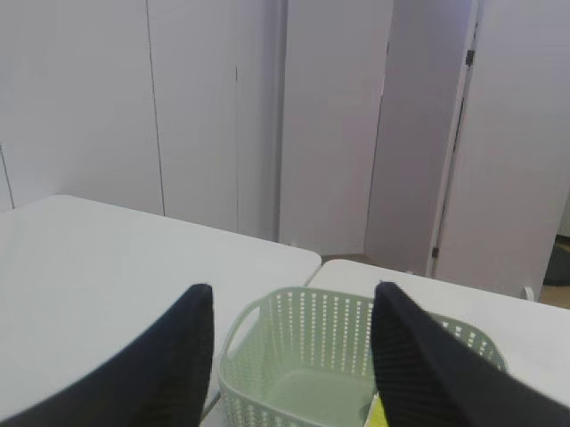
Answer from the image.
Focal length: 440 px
1. What three-part shift, in the hand's frame, reaches the sage green basket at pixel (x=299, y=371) (cm)?
Right 1.0 cm, down 25.8 cm, forward 26.0 cm.
